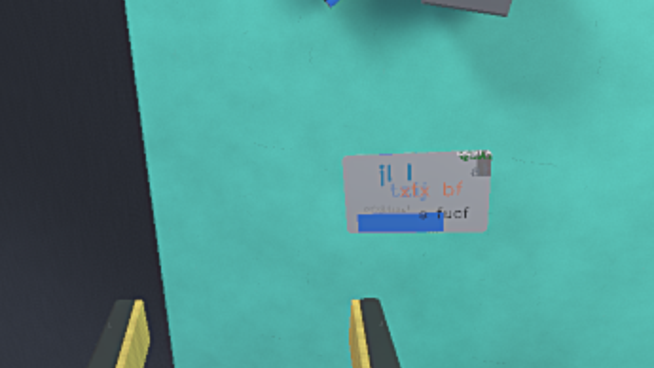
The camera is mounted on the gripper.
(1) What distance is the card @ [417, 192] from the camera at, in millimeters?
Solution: About 362 mm.
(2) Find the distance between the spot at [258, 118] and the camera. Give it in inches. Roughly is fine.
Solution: About 14 in.
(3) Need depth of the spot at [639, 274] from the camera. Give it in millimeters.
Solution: About 370 mm.
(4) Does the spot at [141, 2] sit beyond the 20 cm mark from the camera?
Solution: Yes.
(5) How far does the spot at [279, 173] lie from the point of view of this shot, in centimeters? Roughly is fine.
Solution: About 37 cm.
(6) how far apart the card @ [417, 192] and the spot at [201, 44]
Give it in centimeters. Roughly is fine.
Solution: About 15 cm.
